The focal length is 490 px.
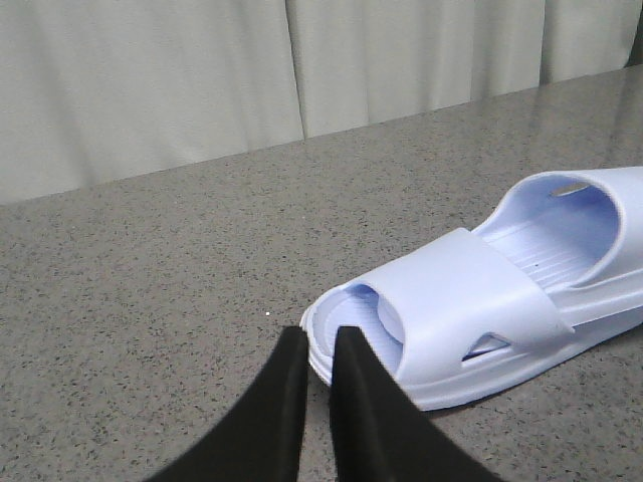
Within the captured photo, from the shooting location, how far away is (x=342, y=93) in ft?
2.03

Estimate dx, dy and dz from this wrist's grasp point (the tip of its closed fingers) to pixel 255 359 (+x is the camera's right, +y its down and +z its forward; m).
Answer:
(-0.040, 0.052, 0.189)

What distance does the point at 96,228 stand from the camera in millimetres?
454

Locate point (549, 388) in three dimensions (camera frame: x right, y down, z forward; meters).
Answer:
(0.126, 0.093, 0.277)

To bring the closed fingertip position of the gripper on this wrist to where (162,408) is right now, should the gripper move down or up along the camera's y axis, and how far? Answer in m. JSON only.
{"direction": "down", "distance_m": 0.071}

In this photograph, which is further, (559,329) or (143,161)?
(143,161)

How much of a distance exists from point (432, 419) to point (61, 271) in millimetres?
305

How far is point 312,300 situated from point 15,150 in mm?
351

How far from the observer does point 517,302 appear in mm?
255

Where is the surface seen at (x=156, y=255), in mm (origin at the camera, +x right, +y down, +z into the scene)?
(-137, 29, 411)

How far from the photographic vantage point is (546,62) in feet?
2.49

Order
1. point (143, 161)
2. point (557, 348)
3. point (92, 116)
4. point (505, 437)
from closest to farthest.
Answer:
1. point (505, 437)
2. point (557, 348)
3. point (92, 116)
4. point (143, 161)

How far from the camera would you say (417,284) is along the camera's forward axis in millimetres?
274

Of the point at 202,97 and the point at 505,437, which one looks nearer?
the point at 505,437

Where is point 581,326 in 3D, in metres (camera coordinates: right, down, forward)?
(0.141, 0.058, 0.273)

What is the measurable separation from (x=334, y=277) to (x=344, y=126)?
1.034 ft

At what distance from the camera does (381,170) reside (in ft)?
1.74

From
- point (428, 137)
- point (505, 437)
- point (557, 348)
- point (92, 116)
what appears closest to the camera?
point (505, 437)

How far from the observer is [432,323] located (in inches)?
9.91

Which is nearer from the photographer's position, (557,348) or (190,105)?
(557,348)

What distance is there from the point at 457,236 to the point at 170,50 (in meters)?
0.37

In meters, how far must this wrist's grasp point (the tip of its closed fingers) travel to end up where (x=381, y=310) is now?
0.18

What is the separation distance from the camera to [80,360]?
313 mm

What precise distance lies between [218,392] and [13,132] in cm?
36.2

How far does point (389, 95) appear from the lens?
660mm

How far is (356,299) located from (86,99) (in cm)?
37.0

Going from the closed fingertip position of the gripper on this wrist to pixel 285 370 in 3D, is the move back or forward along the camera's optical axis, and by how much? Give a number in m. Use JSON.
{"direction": "back", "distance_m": 0.026}
